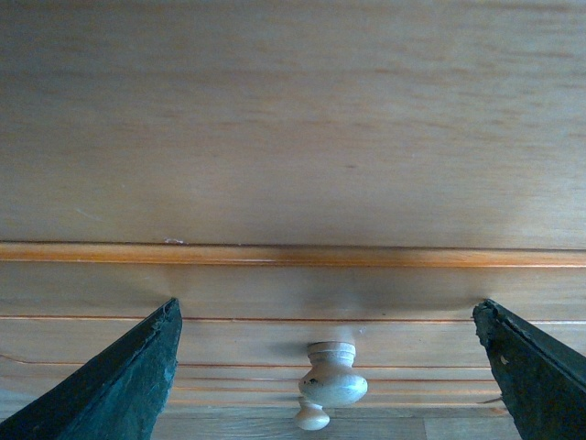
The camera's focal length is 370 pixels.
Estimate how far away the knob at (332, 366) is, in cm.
13.9
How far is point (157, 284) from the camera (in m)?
0.092
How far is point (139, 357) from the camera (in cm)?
7.5
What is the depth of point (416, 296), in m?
0.097
